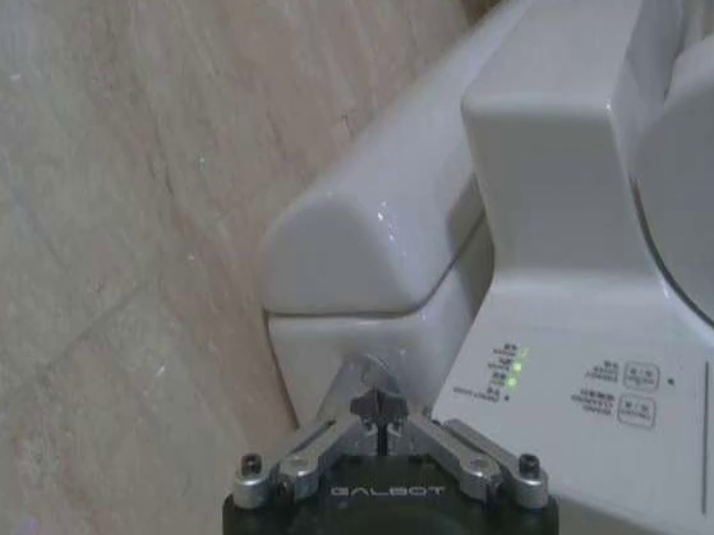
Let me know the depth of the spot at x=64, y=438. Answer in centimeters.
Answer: 21.9 centimeters
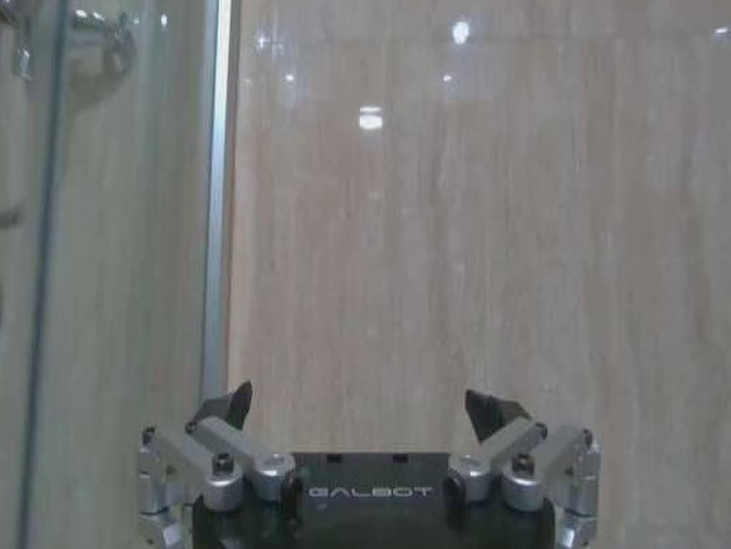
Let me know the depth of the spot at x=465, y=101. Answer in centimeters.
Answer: 75.1 centimeters
